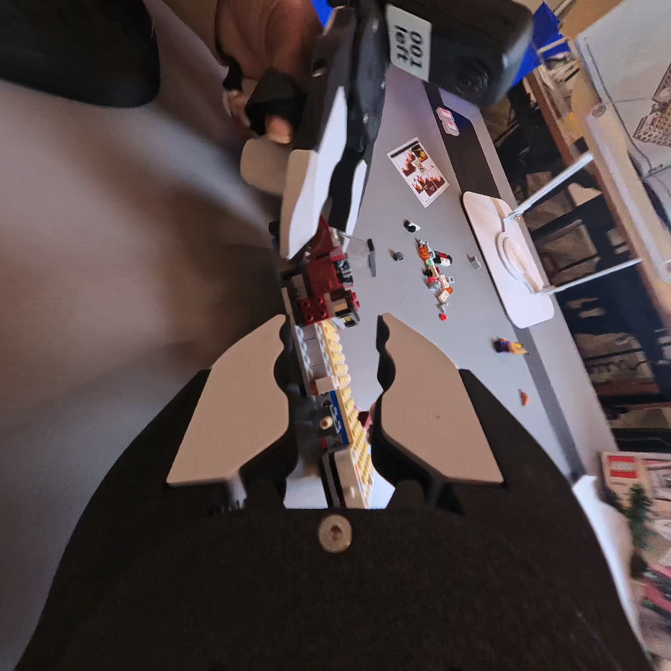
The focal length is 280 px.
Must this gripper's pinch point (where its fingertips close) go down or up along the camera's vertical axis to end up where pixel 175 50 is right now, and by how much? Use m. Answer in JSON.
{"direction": "up", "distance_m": 0.225}

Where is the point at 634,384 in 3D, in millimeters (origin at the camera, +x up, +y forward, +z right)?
(-283, 1612, 1711)

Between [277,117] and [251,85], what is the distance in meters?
0.082

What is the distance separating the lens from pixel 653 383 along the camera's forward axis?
4.969 ft

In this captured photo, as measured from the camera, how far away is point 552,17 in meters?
1.515

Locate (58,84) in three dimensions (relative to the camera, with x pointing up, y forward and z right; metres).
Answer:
(0.152, 0.170, -0.168)

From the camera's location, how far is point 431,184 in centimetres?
39.6

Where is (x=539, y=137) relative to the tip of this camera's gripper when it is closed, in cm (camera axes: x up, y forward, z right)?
(98.7, 126.9, 102.4)

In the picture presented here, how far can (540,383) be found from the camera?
15.68 inches

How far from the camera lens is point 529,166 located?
154.8 cm

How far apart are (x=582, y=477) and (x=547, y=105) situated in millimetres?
1758

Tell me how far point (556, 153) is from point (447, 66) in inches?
71.15

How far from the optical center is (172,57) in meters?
0.228

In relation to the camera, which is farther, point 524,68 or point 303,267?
point 524,68

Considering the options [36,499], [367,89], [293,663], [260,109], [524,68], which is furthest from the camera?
[524,68]

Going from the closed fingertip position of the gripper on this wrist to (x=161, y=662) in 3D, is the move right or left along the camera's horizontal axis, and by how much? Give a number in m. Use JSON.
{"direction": "left", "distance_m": 0.023}

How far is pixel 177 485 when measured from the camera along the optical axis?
0.200 feet

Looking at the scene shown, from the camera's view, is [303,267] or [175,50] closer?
[303,267]

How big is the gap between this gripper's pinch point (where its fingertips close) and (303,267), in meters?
0.045

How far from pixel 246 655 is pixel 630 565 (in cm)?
55.8

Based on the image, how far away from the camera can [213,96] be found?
23.9 centimetres

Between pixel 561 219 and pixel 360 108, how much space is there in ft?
6.549

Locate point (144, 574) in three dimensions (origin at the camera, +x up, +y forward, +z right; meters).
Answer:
(-0.038, 0.045, -0.030)

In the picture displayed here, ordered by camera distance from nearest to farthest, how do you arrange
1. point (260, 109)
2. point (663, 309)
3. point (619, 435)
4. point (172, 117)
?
point (260, 109) → point (172, 117) → point (663, 309) → point (619, 435)

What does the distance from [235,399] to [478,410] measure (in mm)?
69

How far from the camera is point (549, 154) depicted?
142.5 centimetres
